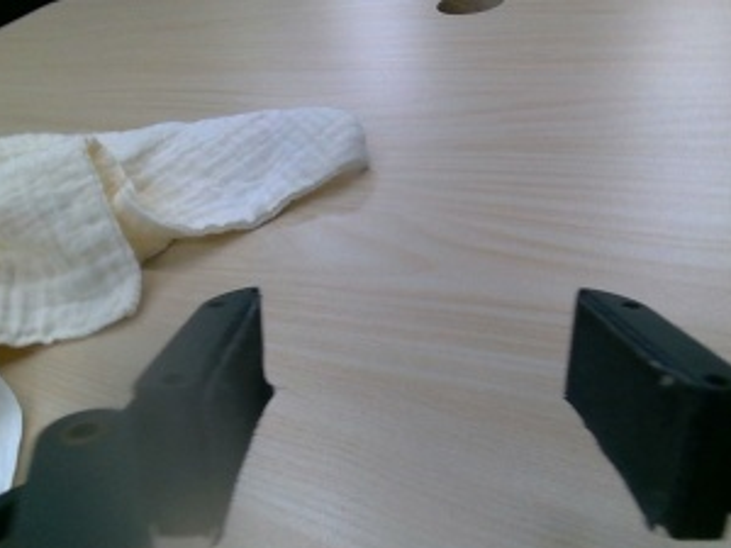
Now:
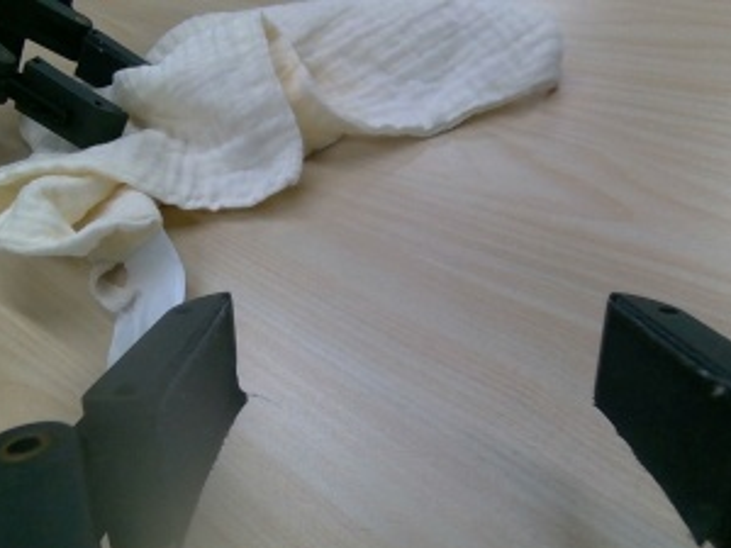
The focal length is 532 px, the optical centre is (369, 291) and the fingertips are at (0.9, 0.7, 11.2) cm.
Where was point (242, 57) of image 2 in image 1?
[74, 193]
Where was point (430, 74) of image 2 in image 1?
[250, 174]
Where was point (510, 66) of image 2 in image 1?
[316, 155]
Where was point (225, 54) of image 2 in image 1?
[54, 189]
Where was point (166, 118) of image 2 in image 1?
out of view
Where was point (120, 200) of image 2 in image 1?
out of view
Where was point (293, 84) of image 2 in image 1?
[117, 196]
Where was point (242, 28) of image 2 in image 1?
[71, 159]
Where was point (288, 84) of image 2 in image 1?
[113, 197]
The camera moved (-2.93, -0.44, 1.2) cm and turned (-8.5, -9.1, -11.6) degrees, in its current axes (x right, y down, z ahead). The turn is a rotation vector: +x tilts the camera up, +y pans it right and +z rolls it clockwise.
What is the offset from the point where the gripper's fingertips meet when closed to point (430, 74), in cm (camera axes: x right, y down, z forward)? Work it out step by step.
Same point in image 1: (250, 174)
Lens distortion: small
Without the rotation = (250, 174) rotated by (8.5, 9.1, 11.6) degrees = (367, 77)
Disparity in x = 367 - 430 = -63 px
Pixels from centre = 367 - 369 = -2 px
Depth = (focal length × move right - pixels from centre × move ahead) / disparity = (532 × (-2.93) - (-2) × 1.2) / (-63) = (-1558.76 - (-2.4)) / (-63) = -1556.36 / (-63) = 24.7 cm
Right of the camera = (x - centre x) × depth / focal length = (430 - 369) × 24.7 / 532 = 2.8 cm
Down from the camera = (y - centre y) × depth / focal length = (74 - 291) × 24.7 / 532 = -10.1 cm
From the fingertips = (right, down, depth) - fingertips = (2.8, -10.1, 24.7) - (0.9, 0.7, 11.2) = (1.9, -10.8, 13.5) cm
Between the fingers? no
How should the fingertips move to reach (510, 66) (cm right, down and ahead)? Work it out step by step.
Same point in image 1: (316, 155)
Lens distortion: small
Without the rotation = (316, 155) rotated by (8.5, 9.1, 11.6) degrees = (438, 67)
Disparity in x = 438 - 510 = -72 px
Pixels from centre = 438 - 369 = 69 px
Depth = (focal length × move right - pixels from centre × move ahead) / disparity = (532 × (-2.93) - 69 × 1.2) / (-72) = (-1558.76 - 82.8) / (-72) = -1641.56 / (-72) = 22.8 cm
Right of the camera = (x - centre x) × depth / focal length = (510 - 369) × 22.8 / 532 = 6.0 cm
Down from the camera = (y - centre y) × depth / focal length = (66 - 291) × 22.8 / 532 = -9.6 cm
From the fingertips = (right, down, depth) - fingertips = (6.0, -9.6, 22.8) - (0.9, 0.7, 11.2) = (5.1, -10.3, 11.6) cm
Between the fingers? no
